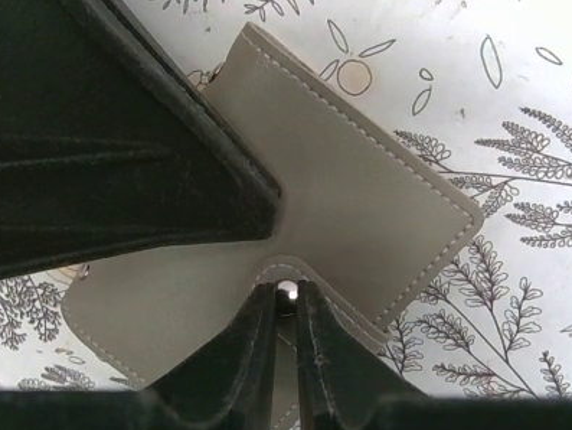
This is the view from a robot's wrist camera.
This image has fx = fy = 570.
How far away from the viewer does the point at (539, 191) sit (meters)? 0.150 m
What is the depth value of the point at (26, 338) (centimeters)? 19.9 cm
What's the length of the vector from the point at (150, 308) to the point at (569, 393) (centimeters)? 12.7 cm
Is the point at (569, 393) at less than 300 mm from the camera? yep
